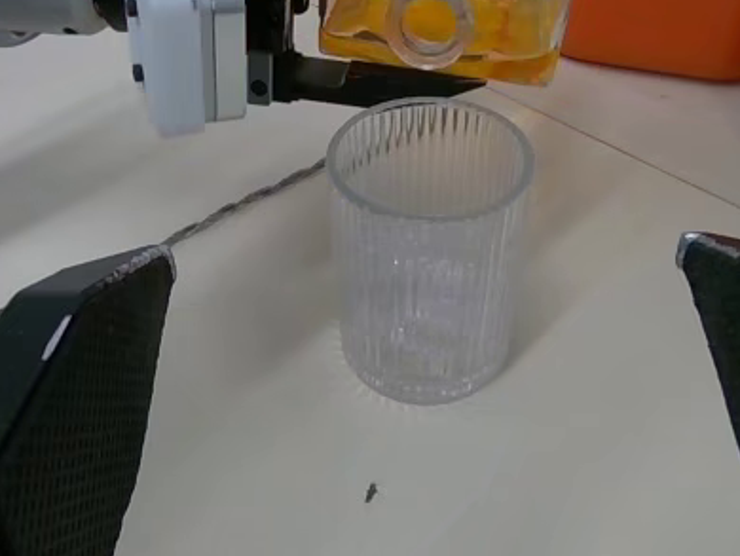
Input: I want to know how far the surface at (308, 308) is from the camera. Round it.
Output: It's about 32 centimeters away.
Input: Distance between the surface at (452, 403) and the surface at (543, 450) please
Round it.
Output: Best guess: 4 centimeters.
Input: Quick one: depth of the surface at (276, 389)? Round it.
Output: 29 centimeters or so.
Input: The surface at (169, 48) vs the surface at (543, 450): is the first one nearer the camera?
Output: Yes
